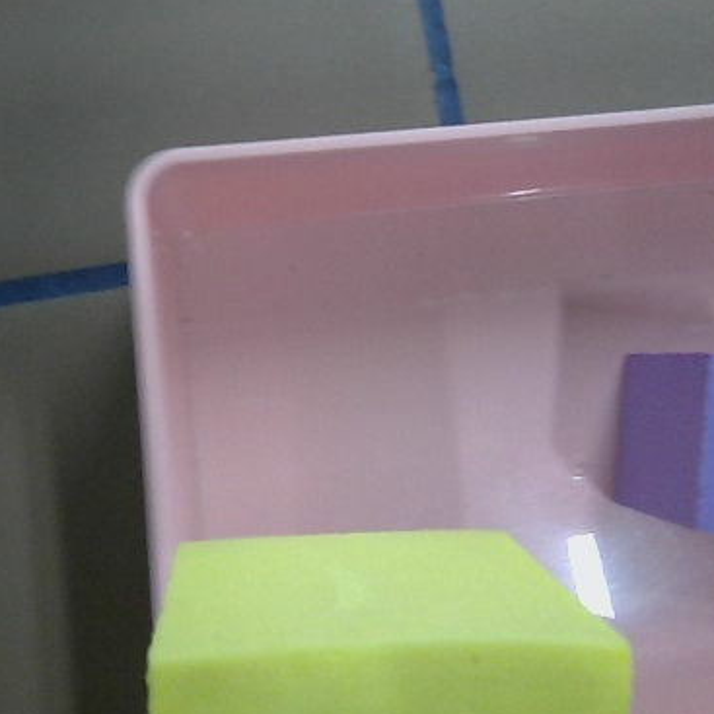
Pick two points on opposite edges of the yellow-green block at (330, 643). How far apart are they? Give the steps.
Real size ≈ 7.2 cm
Opposite edges: (152, 643), (627, 643)
Size in pixels = 627 - 152 = 475 px
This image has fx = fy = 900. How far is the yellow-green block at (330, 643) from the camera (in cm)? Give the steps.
Distance from the camera = focal length × real size / size in pixels = 900 × 7.2 / 475 = 13.6 cm
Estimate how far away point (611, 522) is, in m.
0.37
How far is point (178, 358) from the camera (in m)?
0.33
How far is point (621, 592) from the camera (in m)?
0.37
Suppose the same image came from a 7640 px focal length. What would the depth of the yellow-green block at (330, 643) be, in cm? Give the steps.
Distance from the camera = focal length × real size / size in pixels = 7640 × 7.2 / 475 = 115.8 cm
